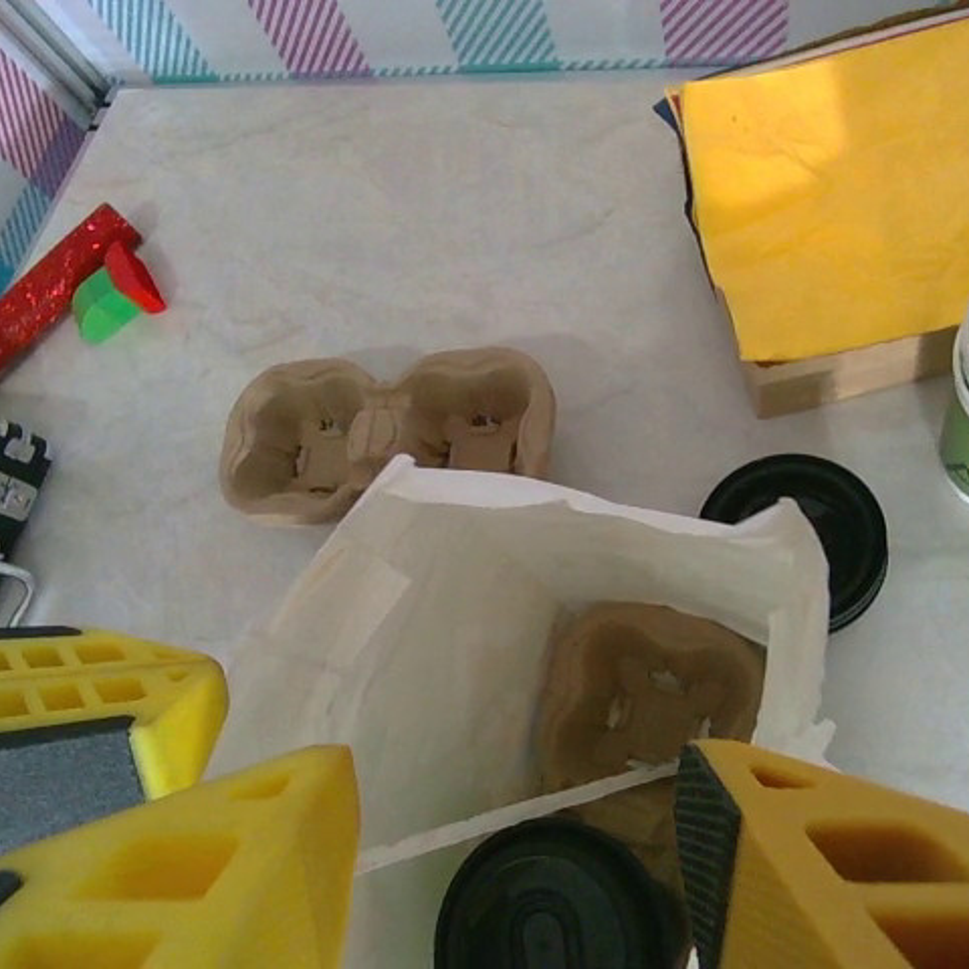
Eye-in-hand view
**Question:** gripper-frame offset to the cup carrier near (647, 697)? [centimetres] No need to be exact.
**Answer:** right 7; down 21; forward 26

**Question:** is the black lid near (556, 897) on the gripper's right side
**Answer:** yes

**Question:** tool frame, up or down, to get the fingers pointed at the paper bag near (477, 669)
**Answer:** down

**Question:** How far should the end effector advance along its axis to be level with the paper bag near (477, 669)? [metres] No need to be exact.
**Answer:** 0.20

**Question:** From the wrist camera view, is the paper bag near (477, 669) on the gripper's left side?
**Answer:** yes

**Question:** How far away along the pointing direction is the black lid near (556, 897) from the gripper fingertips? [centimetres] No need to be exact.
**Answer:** 12

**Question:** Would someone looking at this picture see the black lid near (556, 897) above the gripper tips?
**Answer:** no

